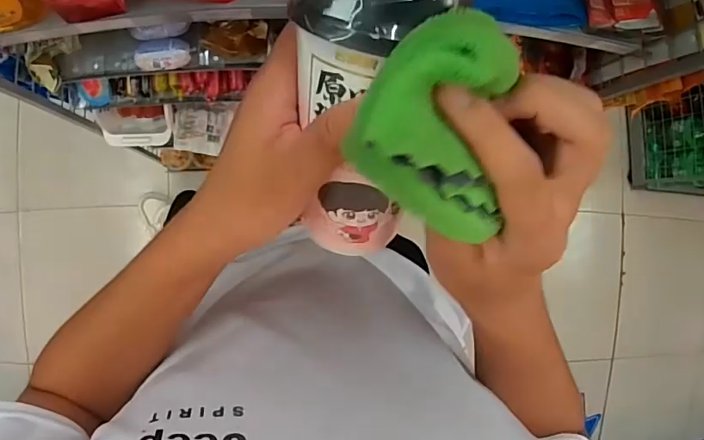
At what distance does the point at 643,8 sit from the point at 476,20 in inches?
16.54

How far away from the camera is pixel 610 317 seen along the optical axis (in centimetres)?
166.2

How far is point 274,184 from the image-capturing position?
0.794 feet

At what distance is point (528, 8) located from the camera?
0.470m

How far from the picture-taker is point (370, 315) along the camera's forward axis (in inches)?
14.83

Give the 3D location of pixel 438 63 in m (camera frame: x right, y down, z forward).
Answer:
(0.029, -0.050, 0.165)

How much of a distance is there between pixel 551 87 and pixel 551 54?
0.485 m

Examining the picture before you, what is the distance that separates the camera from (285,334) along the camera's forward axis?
0.338 meters

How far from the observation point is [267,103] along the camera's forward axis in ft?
0.804

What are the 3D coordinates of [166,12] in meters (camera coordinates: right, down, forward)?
(-0.161, -0.196, 0.441)

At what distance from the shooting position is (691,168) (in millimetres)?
1285

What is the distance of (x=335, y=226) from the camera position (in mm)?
275

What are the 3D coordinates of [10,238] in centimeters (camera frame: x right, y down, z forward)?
(-105.4, 3.2, 140.4)

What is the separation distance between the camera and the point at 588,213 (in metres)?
1.699
